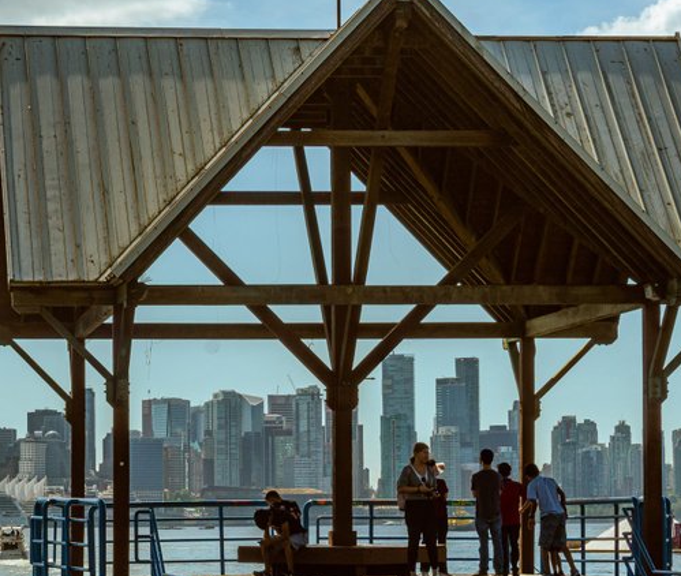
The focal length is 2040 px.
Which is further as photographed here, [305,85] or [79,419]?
[79,419]

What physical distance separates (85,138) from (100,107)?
0.60 meters

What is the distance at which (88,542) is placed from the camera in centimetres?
2418

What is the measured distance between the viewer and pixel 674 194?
2359cm

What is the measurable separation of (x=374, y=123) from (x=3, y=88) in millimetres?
4624

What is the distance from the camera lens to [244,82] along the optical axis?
23.7 meters

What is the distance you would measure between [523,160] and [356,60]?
2311 millimetres

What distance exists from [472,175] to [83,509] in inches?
256

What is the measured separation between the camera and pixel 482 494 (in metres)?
25.7

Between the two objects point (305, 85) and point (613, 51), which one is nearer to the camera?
point (305, 85)

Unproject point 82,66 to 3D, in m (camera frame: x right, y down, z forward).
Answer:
(-3.08, -2.65, 24.32)

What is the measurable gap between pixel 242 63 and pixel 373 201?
2469 millimetres

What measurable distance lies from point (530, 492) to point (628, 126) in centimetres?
449

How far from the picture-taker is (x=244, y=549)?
2780 centimetres

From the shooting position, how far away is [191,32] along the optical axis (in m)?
24.8

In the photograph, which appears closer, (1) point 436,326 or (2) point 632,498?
(2) point 632,498

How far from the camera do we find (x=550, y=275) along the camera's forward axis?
27331mm

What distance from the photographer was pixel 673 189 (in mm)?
23638

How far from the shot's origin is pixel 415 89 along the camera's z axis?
24542 mm

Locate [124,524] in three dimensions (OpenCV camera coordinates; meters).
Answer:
(-2.35, 2.58, 22.16)

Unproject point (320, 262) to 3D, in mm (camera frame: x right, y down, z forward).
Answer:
(-266, -327, 26480)
